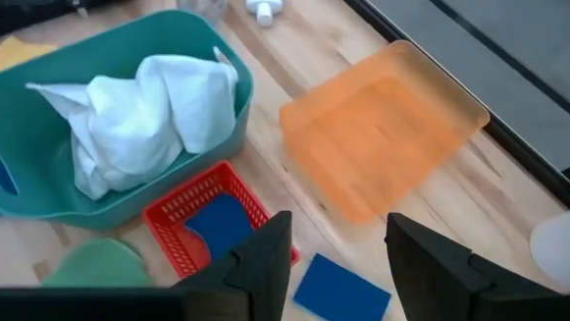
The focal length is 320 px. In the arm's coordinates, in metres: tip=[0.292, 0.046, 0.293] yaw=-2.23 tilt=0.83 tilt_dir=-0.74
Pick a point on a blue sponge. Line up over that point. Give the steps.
Blue sponge: pixel (341, 289)
Where the gripper would land: (298, 300)
Offset right in the image ≈ 0.052 m
Offset up in the image ≈ 0.013 m
Image right, in the arm's axes = (cos(yaw), sin(yaw)) = (cos(-2.23), sin(-2.23)) = (-0.612, -0.790)
Image up, in the arm's axes = (-sin(yaw), cos(yaw)) = (0.790, -0.612)
Move = offset right * image right + offset up * image up = 0.052 * (-0.612, -0.790) + 0.013 * (0.790, -0.612) = (-0.022, -0.049) m
Goal = tip + move = (0.292, 0.046) + (-0.022, -0.049) = (0.270, -0.003) m
Length of the move = sqrt((-0.022)^2 + (-0.049)^2) = 0.054 m
Lined up already (within 0.02 m)? 0.054 >= 0.02, so no
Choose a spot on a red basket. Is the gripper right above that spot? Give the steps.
Red basket: pixel (174, 210)
Where the gripper would land: (298, 300)
Offset right in the image ≈ -0.154 m
Offset up in the image ≈ 0.098 m
Image right, in the arm's axes = (cos(yaw), sin(yaw)) = (cos(-2.23), sin(-2.23)) = (-0.612, -0.790)
Image up, in the arm's axes = (-sin(yaw), cos(yaw)) = (0.790, -0.612)
Move = offset right * image right + offset up * image up = -0.154 * (-0.612, -0.790) + 0.098 * (0.790, -0.612) = (0.172, 0.062) m
Goal = tip + move = (0.292, 0.046) + (0.172, 0.062) = (0.464, 0.108) m
Length of the move = sqrt(0.172^2 + 0.062^2) = 0.183 m
Lined up (within 0.02 m)? 0.183 >= 0.02, so no
